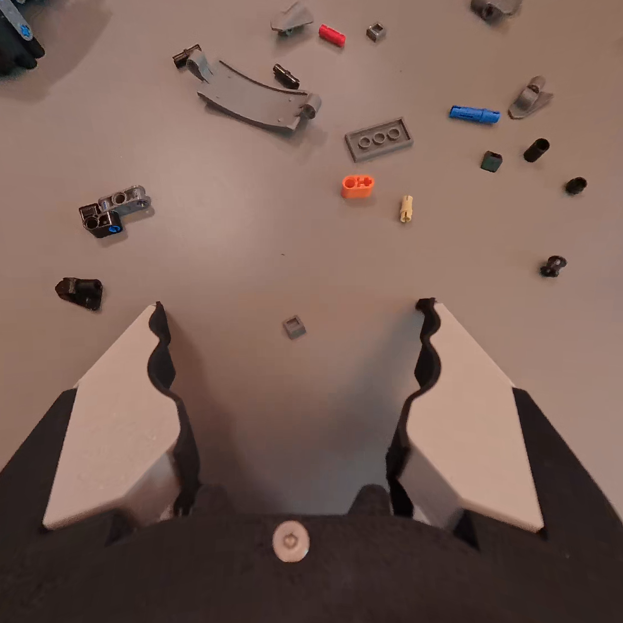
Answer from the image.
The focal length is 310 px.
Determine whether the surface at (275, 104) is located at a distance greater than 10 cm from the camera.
yes
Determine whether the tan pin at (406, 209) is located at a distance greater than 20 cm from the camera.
no
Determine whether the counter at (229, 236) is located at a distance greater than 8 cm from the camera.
yes
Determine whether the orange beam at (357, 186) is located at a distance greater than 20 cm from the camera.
no
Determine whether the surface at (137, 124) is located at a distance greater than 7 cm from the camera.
yes
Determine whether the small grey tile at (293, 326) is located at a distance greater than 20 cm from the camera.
no
